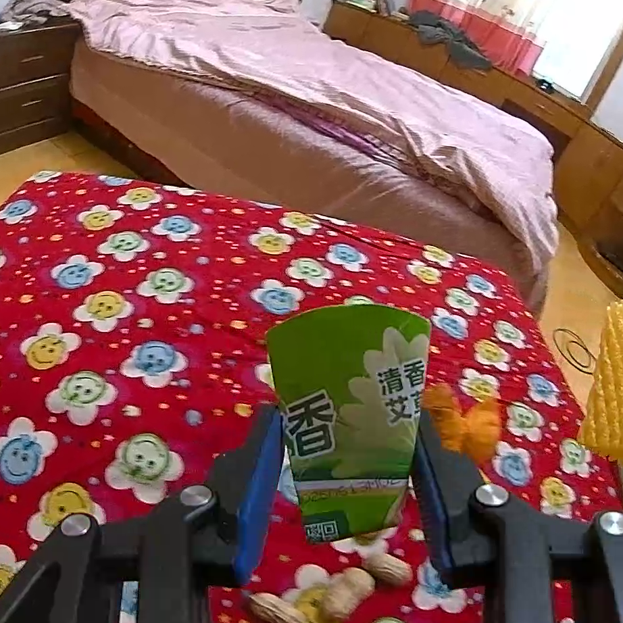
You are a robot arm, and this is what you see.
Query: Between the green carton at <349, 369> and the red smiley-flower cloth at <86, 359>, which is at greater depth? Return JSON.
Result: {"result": "red smiley-flower cloth"}
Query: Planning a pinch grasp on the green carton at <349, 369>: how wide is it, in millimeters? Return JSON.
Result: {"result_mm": 37}
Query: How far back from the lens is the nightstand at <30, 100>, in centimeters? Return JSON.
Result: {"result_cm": 112.0}
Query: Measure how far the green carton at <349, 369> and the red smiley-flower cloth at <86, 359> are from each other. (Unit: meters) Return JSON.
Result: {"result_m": 0.197}
